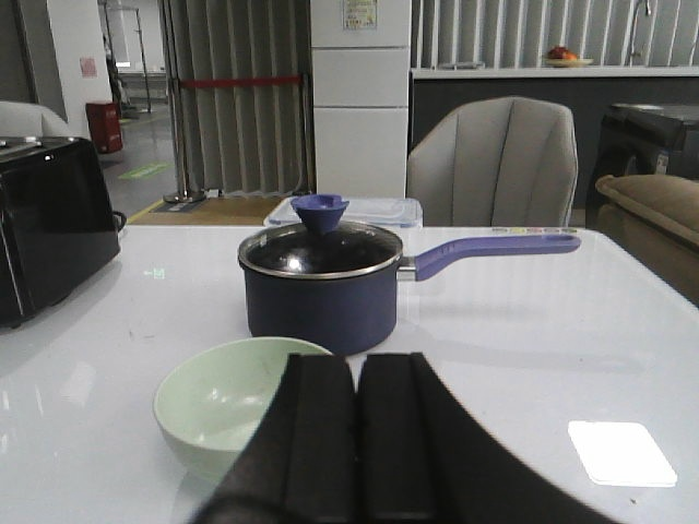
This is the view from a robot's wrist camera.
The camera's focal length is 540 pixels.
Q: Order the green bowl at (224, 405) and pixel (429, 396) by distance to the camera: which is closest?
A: Pixel (429, 396).
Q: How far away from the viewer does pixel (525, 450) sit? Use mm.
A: Around 404 millimetres.
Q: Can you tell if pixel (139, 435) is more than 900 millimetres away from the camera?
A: Nope.
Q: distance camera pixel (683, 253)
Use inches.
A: Around 50.7 inches.
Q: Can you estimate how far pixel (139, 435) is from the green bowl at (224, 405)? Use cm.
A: Around 6.9 centimetres.
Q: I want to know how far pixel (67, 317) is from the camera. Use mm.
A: Around 621 millimetres.
